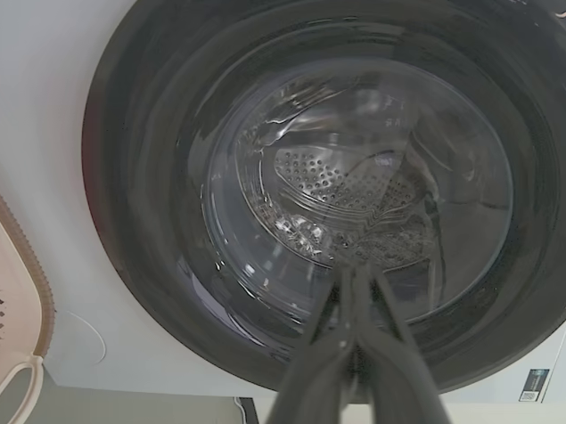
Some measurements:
Q: What's the as-the-crow-flies distance from the spot at pixel (212, 60) to the spot at pixel (10, 126) in cm? A rough figure will do. Digits only.
A: 25
Q: Need depth of the spot at pixel (505, 56) from the camera. Measure in cm. A rough figure will do. Digits only.
A: 35
Q: What depth does the camera see the spot at pixel (212, 60) at in cm? A rough figure will do. Digits only.
A: 41
